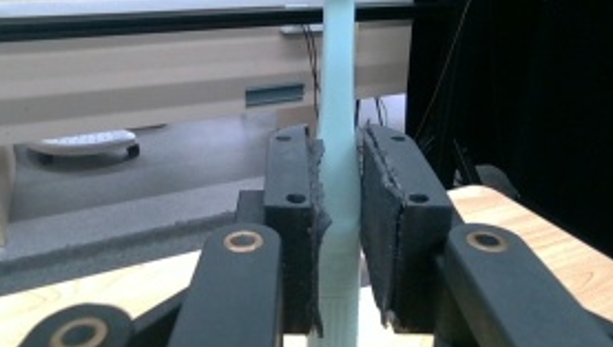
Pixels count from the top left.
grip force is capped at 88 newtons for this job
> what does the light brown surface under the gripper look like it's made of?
wood or wood laminate
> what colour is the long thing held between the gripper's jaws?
pale mint green
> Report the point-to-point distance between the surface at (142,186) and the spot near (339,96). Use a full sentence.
The distance separating the surface at (142,186) and the spot near (339,96) is roughly 173 cm.
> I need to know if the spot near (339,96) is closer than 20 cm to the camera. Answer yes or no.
yes
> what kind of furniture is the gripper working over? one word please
table
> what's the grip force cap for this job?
the grip force is capped at 88 newtons.
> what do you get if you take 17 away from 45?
45 minus 17 is 28.
